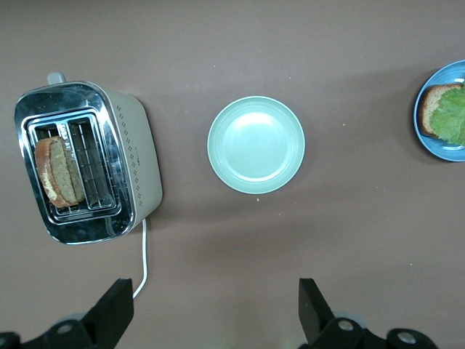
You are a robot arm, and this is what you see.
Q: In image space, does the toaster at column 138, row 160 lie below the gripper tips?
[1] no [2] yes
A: 1
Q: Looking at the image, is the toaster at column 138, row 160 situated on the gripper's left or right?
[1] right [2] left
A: 2
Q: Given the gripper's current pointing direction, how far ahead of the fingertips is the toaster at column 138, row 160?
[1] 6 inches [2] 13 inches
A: 2
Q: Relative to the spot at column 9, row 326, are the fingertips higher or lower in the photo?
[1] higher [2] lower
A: 1
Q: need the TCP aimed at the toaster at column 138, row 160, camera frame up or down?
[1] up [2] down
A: 1
